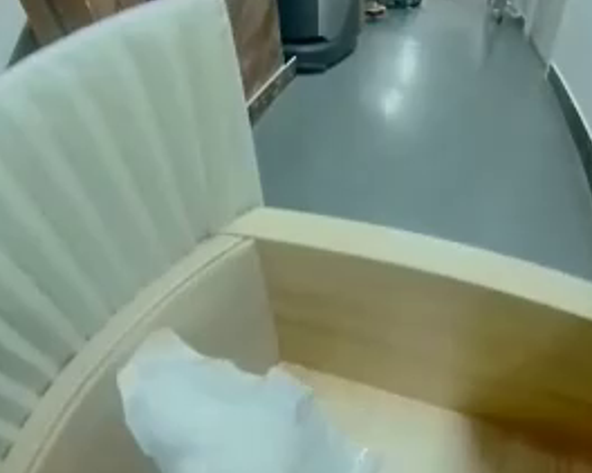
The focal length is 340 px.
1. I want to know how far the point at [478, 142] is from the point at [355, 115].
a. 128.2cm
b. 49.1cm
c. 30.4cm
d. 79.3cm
b
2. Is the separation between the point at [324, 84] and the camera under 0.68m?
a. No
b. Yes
a
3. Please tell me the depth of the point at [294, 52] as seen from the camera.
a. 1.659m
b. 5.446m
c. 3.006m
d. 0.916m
a
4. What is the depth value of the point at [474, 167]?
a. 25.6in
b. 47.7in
b
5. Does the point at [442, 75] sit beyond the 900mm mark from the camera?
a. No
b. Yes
b
